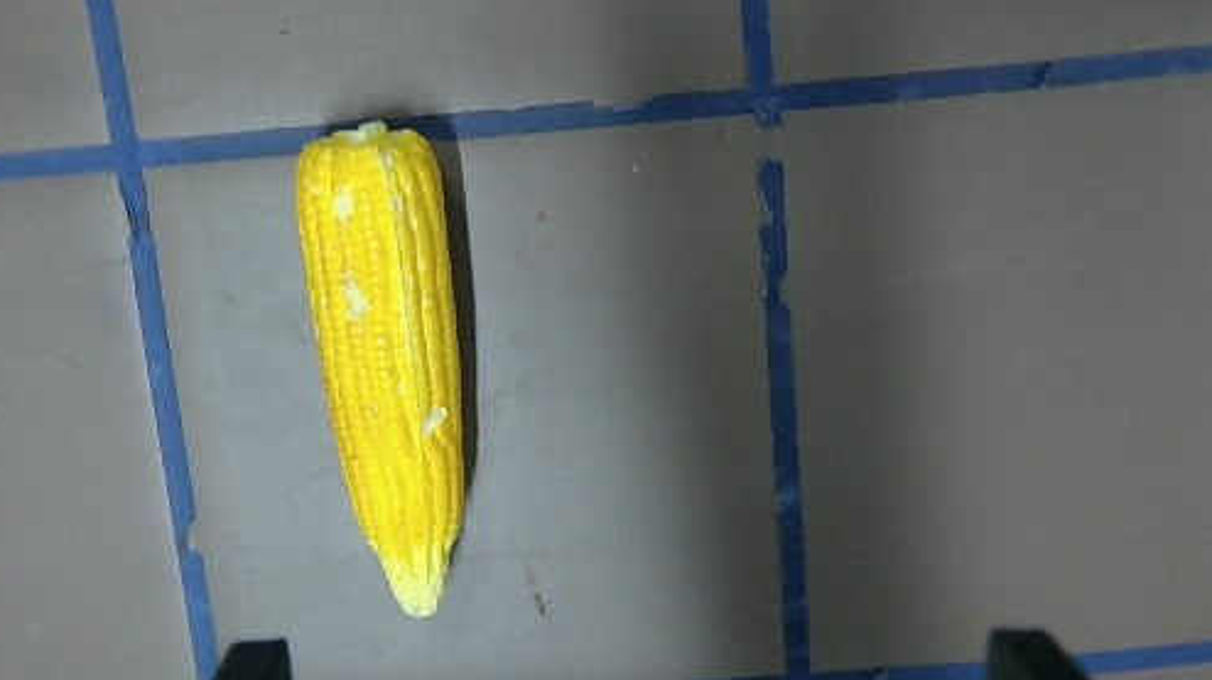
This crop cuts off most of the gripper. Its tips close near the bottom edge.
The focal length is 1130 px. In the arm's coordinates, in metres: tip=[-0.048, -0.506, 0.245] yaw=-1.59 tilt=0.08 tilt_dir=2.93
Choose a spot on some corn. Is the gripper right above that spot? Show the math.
Corn: at (369, 187)
Spot straight below the gripper: (586, 278)
Offset right in the image: about -0.072 m
Offset up in the image: about 0.041 m
Image right, in the arm's axes = (cos(yaw), sin(yaw)) = (cos(-1.59), sin(-1.59)) = (-0.019, -1.000)
Image up, in the arm's axes = (-sin(yaw), cos(yaw)) = (1.000, -0.019)
Move = offset right * image right + offset up * image up = -0.072 * (-0.019, -1.000) + 0.041 * (1.000, -0.019) = (0.042, 0.071) m
Target = tip + move = (-0.048, -0.506) + (0.042, 0.071) = (-0.006, -0.435) m
Distance to move = sqrt(0.042^2 + 0.071^2) = 0.082 m
Lined up (within 0.02 m)? 0.082 >= 0.02, so no
